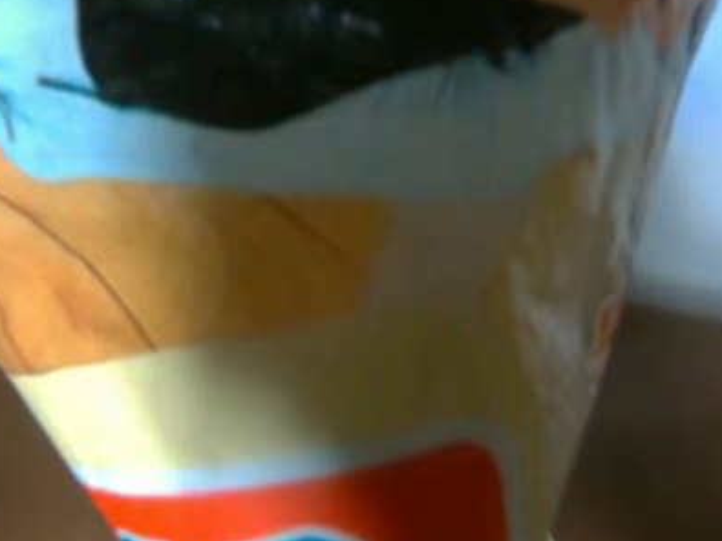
The image puts pixel (647, 463) at a depth of twelve inches.
The image puts pixel (22, 490) at a depth of thirteen inches.
The image puts pixel (710, 445) at a depth of twelve inches.
The image puts pixel (39, 441) at a depth of thirteen inches.
The image puts pixel (699, 388) at a depth of thirteen inches.
